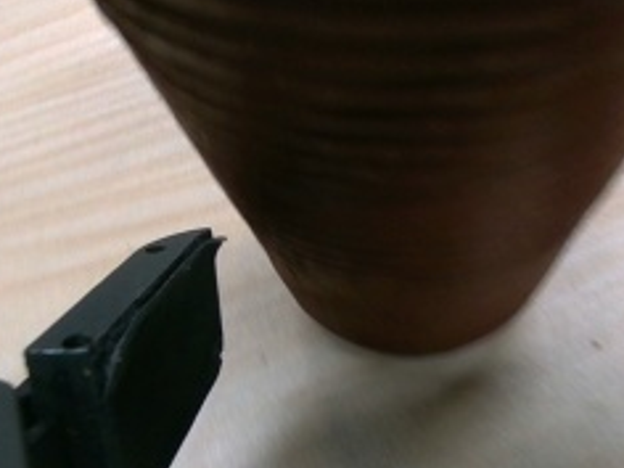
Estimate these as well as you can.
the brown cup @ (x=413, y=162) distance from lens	63 mm
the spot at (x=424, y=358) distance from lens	133 mm
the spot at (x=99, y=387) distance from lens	68 mm
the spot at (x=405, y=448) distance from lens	124 mm
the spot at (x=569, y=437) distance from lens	119 mm
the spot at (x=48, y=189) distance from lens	178 mm
